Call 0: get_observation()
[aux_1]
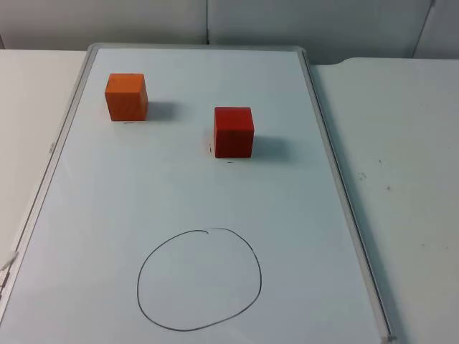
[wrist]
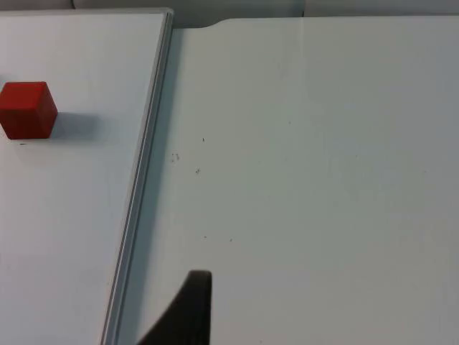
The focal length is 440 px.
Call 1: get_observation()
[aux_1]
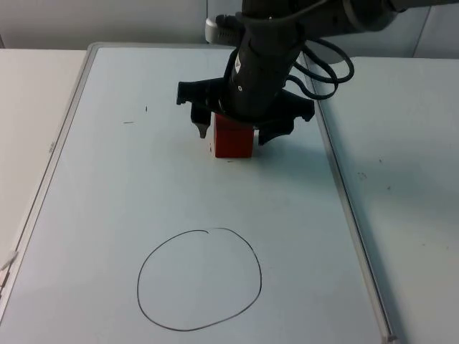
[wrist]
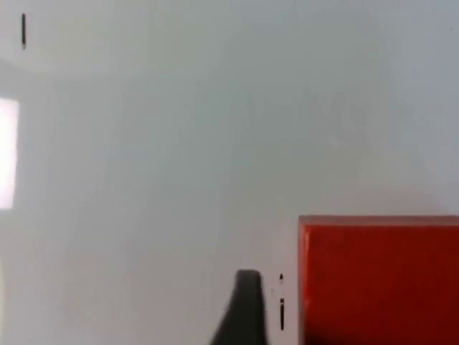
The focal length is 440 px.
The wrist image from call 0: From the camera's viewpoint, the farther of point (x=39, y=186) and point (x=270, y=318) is point (x=39, y=186).
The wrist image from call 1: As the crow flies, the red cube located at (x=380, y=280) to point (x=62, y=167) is 0.13m.
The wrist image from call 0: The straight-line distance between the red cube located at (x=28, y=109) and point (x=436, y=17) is 0.65m.
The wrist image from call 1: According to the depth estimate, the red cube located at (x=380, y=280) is 0.11m from the camera.
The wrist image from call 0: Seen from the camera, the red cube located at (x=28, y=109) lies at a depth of 0.51m.
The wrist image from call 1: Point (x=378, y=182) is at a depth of 0.16m.
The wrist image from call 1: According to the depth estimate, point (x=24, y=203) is 0.18m from the camera.
